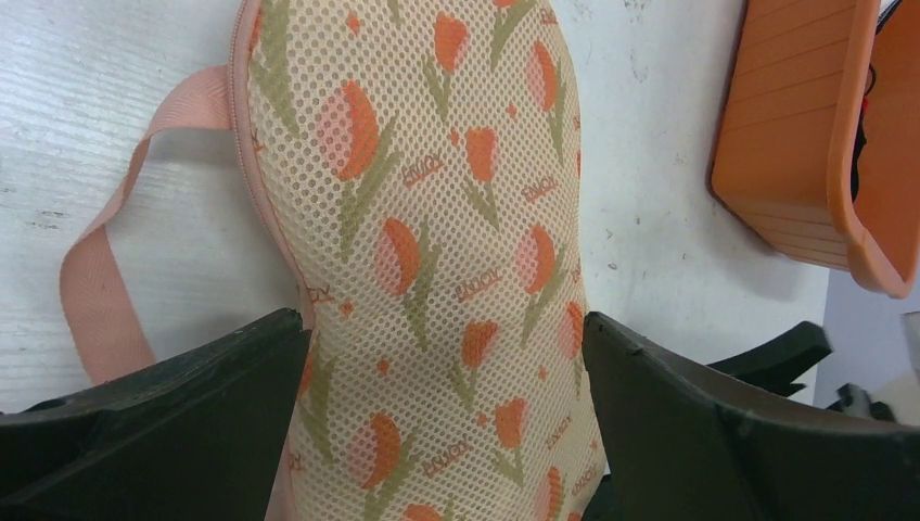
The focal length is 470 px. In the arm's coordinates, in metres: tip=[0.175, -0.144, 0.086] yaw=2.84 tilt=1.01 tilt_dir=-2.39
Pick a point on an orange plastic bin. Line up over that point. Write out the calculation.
Orange plastic bin: at (806, 53)
Where the gripper would land: (391, 307)
Gap right in the image ≈ 0.336 m
Gap up in the image ≈ 0.165 m
Image right, in the arm's axes = (cos(yaw), sin(yaw)) = (cos(2.84), sin(2.84)) = (-0.955, 0.297)
Image up, in the arm's axes = (-sin(yaw), cos(yaw)) = (-0.297, -0.955)
Move = gap right · image right + gap up · image up = 0.336 · (-0.955, 0.297) + 0.165 · (-0.297, -0.955) = (-0.370, -0.058) m
Target = tip + move = (0.175, -0.144) + (-0.370, -0.058) = (-0.195, -0.202) m
Length of the move = √((-0.370)² + (-0.058)²) = 0.375 m
Lined up to begin with (within 0.02 m)? 0.375 ≥ 0.02, so no
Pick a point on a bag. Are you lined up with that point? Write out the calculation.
Bag: at (394, 102)
Where the gripper would land: (391, 307)
Gap right in the image ≈ -0.005 m
Gap up in the image ≈ 0.072 m
Image right, in the arm's axes = (cos(yaw), sin(yaw)) = (cos(2.84), sin(2.84)) = (-0.955, 0.297)
Image up, in the arm's axes = (-sin(yaw), cos(yaw)) = (-0.297, -0.955)
Move = gap right · image right + gap up · image up = -0.005 · (-0.955, 0.297) + 0.072 · (-0.297, -0.955) = (-0.017, -0.070) m
Target = tip + move = (0.175, -0.144) + (-0.017, -0.070) = (0.158, -0.214) m
Length of the move = √((-0.017)² + (-0.070)²) = 0.072 m
Lined up (within 0.02 m)? 0.072 ≥ 0.02, so no
